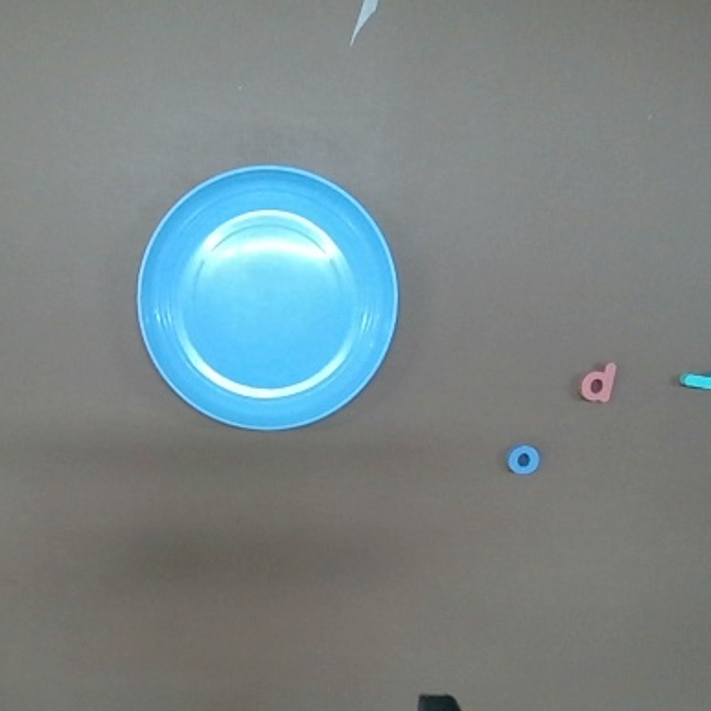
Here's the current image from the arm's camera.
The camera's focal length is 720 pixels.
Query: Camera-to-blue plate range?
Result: 22.0 inches
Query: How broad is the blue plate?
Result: 7.8 inches
